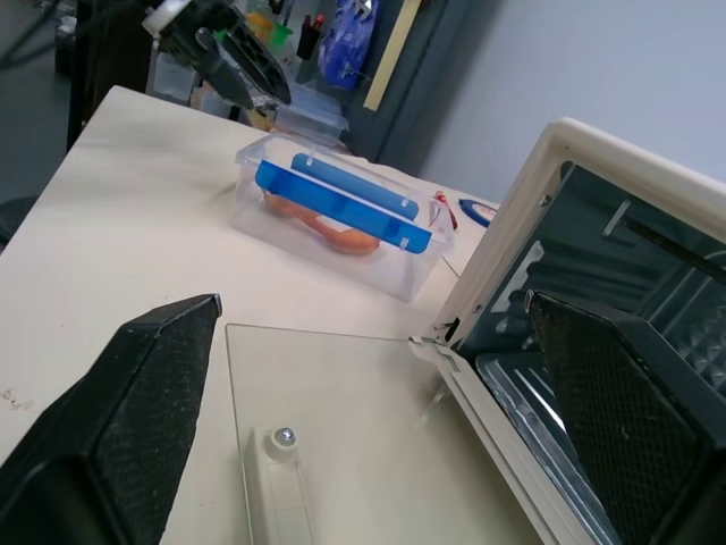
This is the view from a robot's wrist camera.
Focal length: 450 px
Depth estimate for the surface at x=653, y=479, please. about 0.063 meters
Need depth of the surface at x=529, y=391 from the camera. about 0.291 meters
In this photo, does the surface at x=594, y=391 lie less than 0.037 meters from the point the shot was taken from? Write 1 for yes and 0 for no. 0
